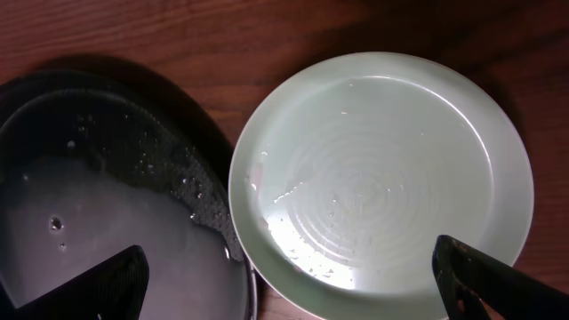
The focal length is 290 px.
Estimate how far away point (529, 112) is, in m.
0.178
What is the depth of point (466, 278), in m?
0.078
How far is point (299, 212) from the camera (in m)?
0.223
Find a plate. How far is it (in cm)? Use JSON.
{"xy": [380, 164], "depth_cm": 20.1}
